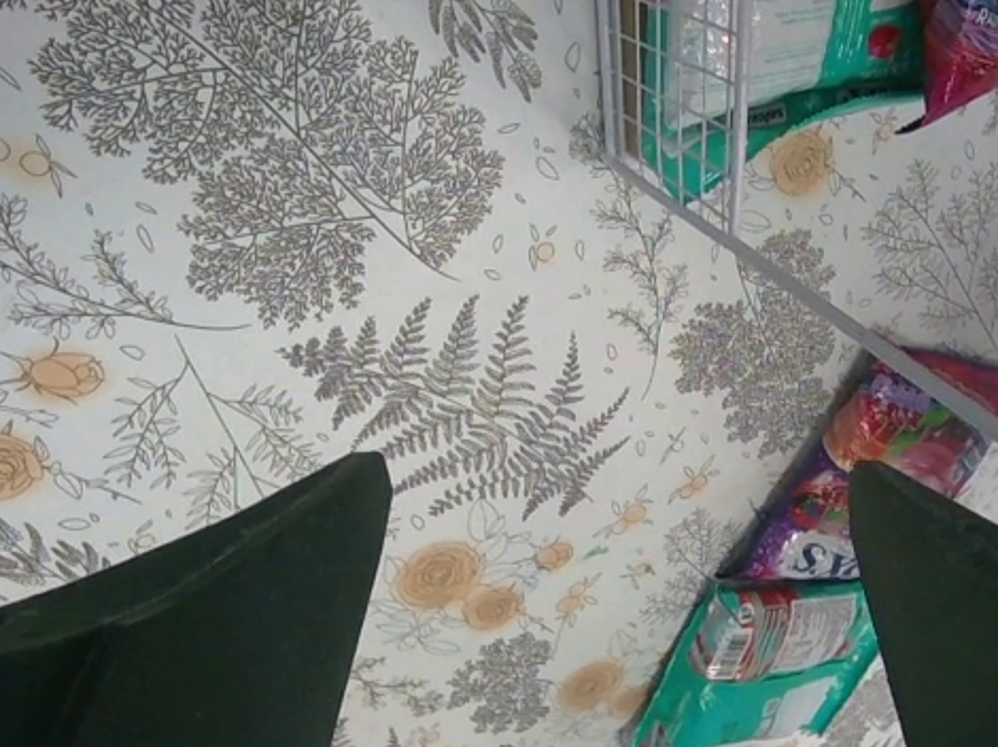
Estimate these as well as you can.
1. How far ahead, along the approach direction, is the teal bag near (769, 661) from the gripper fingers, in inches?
Roughly 4.0 inches ahead of the tips.
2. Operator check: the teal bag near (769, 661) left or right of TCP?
From what I can see, right.
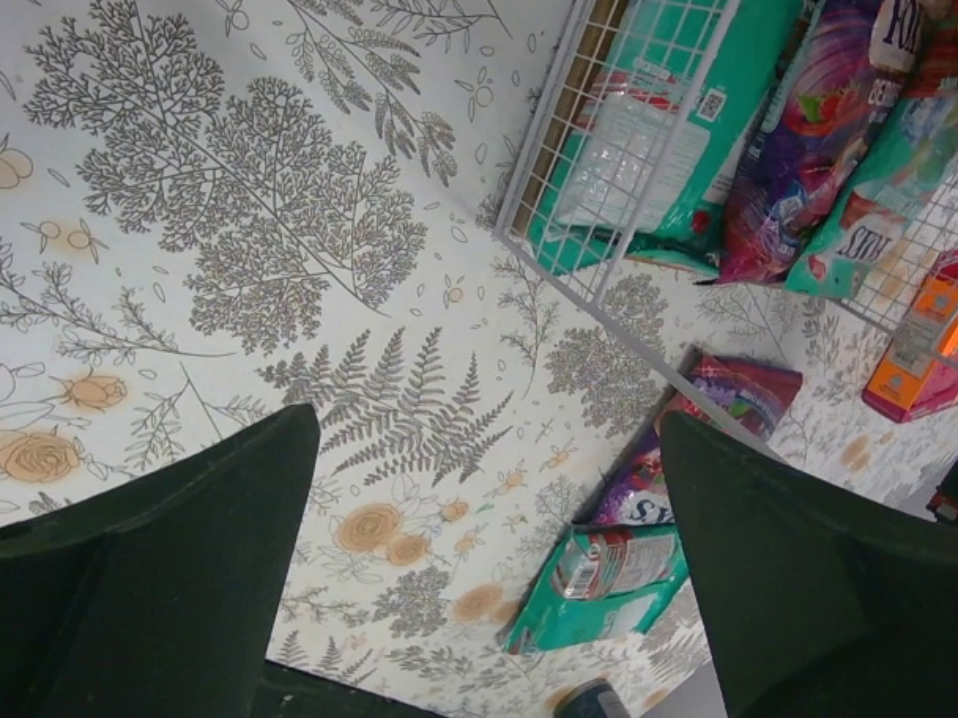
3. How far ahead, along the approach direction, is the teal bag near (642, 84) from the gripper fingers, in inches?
Roughly 6.0 inches ahead of the tips.
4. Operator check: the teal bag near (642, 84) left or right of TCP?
From what I can see, right.
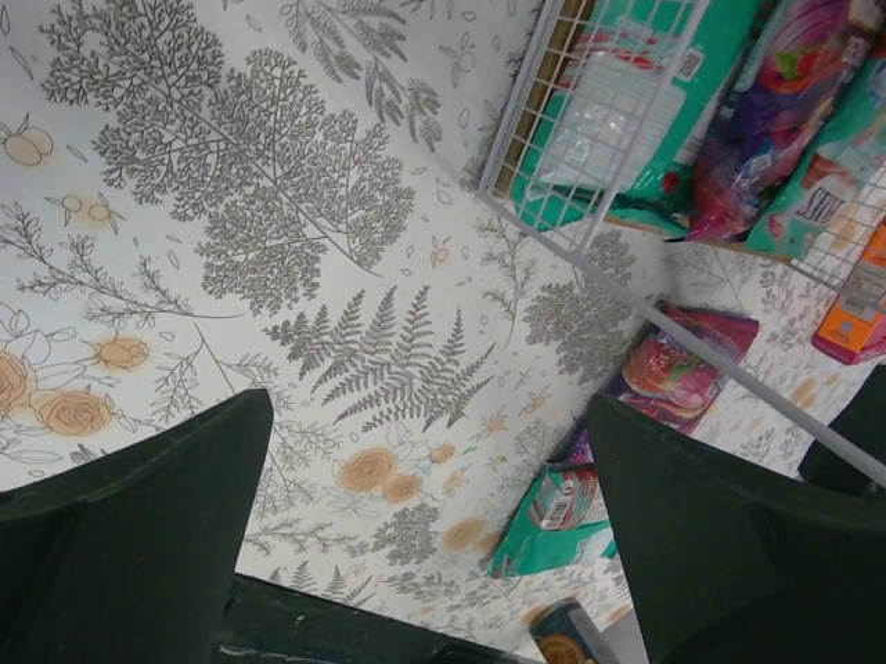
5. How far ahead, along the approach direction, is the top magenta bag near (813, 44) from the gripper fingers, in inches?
Roughly 6.4 inches ahead of the tips.
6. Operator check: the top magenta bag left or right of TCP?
From what I can see, right.
